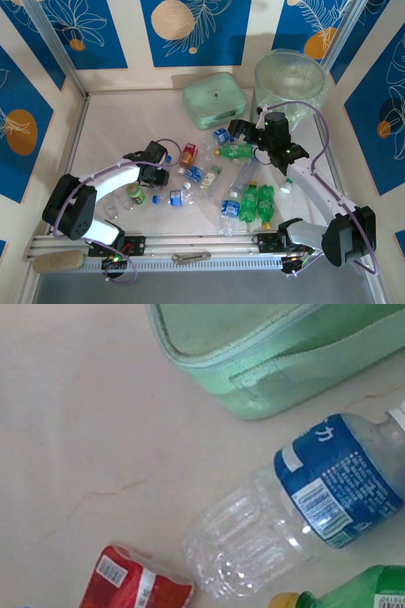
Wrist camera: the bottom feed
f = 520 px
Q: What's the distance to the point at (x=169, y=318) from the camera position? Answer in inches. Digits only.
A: 13.6
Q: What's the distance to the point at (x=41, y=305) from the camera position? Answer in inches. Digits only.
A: 25.1
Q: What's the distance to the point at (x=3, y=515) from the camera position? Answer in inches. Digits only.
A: 20.4
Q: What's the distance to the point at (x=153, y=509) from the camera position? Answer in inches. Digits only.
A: 16.1
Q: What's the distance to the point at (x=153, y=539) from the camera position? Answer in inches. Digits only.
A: 15.7
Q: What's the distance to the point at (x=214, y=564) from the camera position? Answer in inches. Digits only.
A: 11.6
